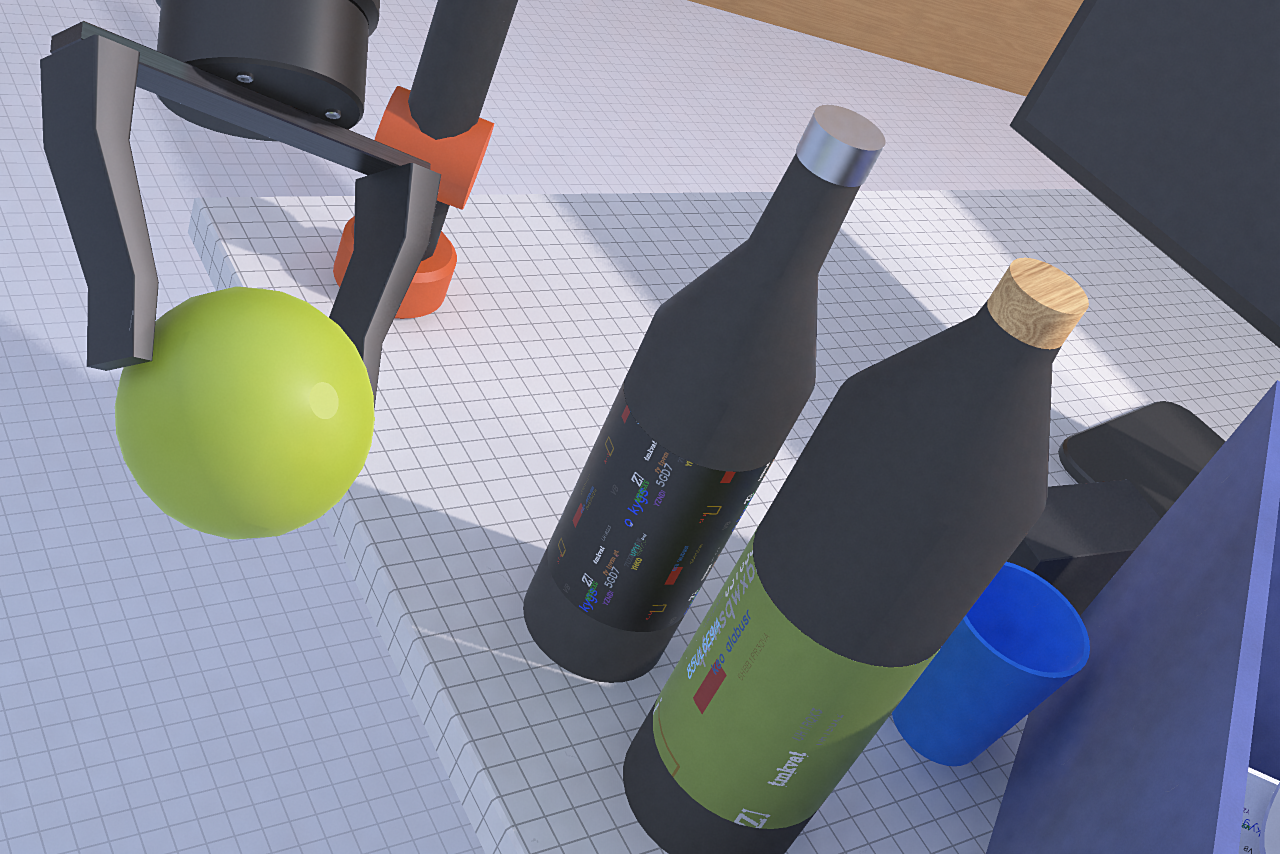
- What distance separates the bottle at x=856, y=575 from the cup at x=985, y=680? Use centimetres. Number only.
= 20
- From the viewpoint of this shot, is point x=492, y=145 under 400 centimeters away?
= Yes.
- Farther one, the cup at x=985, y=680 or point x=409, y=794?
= point x=409, y=794
